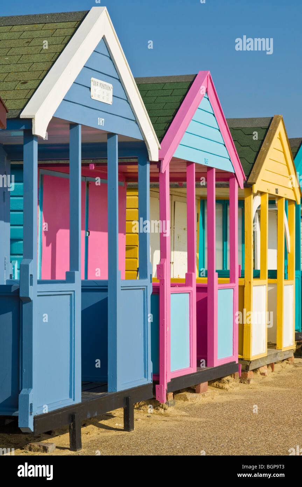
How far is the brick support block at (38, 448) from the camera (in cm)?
578.9
